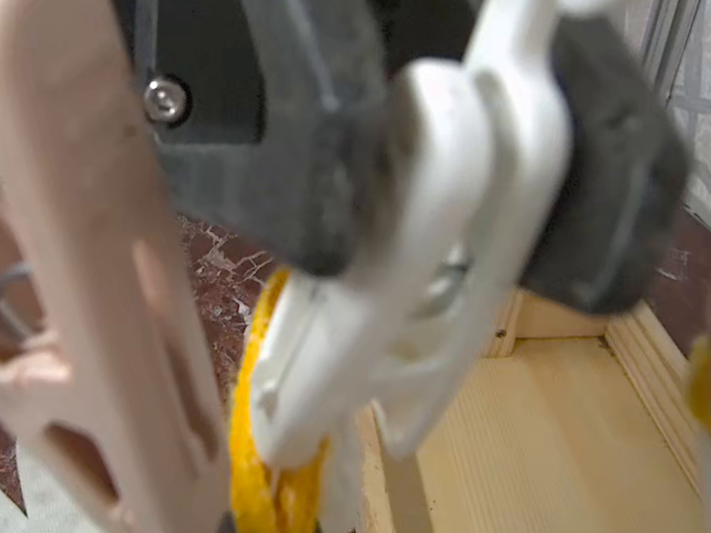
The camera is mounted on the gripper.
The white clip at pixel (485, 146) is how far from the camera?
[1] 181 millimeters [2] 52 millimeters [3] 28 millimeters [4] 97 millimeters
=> [2] 52 millimeters
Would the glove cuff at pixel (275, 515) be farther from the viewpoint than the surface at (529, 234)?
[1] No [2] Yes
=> [2] Yes
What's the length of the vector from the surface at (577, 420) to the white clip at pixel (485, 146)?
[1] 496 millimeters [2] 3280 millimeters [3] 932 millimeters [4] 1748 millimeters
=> [1] 496 millimeters
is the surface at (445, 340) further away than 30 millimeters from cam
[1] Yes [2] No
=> [1] Yes
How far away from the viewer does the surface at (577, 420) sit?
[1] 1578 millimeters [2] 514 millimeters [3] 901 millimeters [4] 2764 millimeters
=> [2] 514 millimeters
